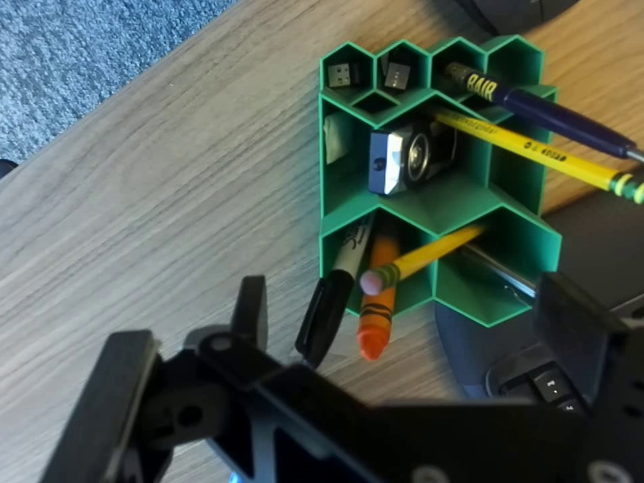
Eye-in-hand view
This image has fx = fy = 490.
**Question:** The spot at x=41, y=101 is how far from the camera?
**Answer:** 103.7 centimeters

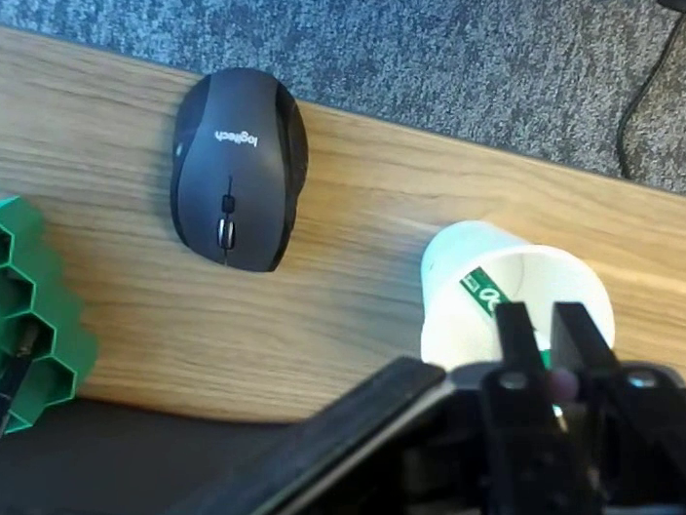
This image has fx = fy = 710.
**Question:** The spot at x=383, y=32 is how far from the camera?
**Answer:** 108.0 centimeters

